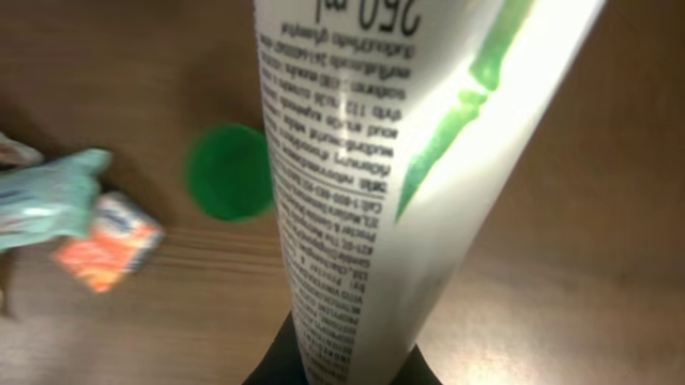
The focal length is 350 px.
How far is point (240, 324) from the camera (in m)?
0.32
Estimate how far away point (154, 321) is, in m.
0.33
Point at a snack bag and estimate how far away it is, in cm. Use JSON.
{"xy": [99, 258], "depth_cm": 29.6}
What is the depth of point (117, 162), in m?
0.32
